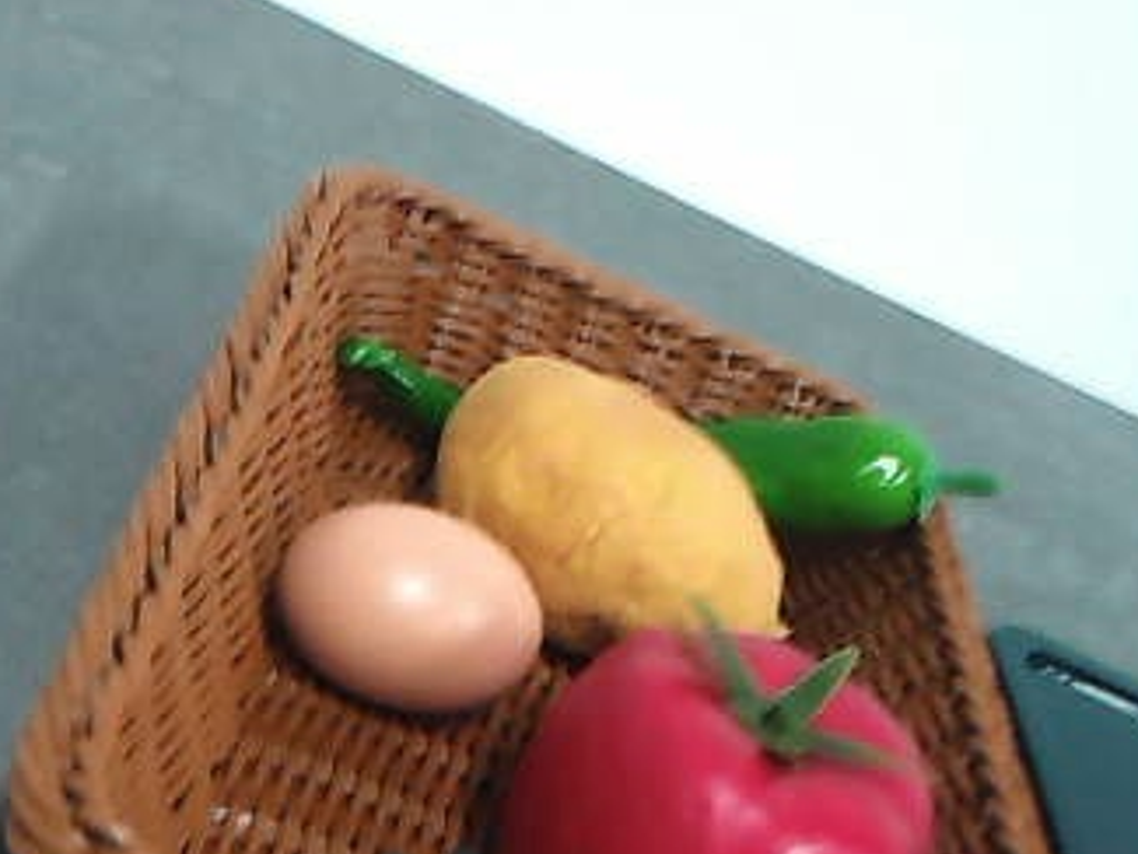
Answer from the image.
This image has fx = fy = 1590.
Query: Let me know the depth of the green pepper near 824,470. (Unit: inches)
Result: about 16.6 in
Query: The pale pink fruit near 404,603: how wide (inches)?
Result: about 2.3 in
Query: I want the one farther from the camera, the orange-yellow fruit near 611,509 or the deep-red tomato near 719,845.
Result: the orange-yellow fruit
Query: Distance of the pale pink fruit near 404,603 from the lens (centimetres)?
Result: about 33.0 cm
